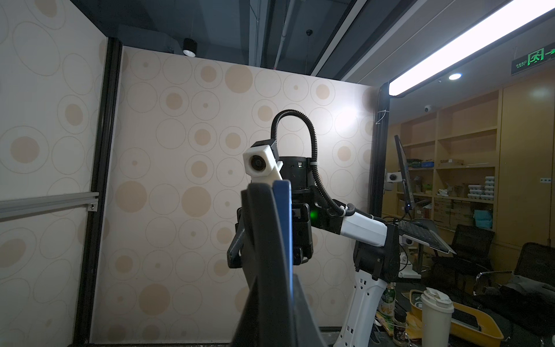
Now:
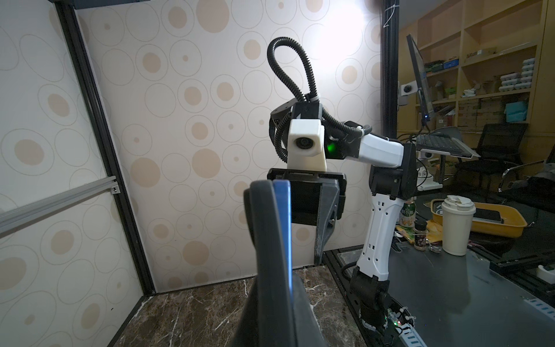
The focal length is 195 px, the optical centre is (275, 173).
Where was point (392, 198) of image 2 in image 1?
[374, 278]
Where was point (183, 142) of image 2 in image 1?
[180, 176]
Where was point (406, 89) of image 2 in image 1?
[391, 177]
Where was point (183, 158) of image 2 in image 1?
[174, 191]
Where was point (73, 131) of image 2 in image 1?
[76, 140]
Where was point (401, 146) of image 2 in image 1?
[385, 226]
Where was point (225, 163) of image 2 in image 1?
[214, 205]
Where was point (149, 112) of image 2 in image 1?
[157, 141]
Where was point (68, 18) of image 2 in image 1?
[115, 50]
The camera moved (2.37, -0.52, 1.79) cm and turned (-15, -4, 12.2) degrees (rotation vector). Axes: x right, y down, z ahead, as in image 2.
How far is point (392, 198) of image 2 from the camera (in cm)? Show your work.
In image 1: (374, 278)
Lens distortion: small, but non-square pixels can throw off triangulation
Depth by eye ≈ 46.6 cm
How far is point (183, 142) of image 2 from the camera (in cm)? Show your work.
In image 1: (180, 176)
Lens distortion: small
With the camera's turn undone = (180, 176) rotated by (15, 4, -12.2) degrees = (192, 144)
Parallax in x = 192 − 183 = 9 px, too small to triangulate
Depth by eye ≈ 70.4 cm
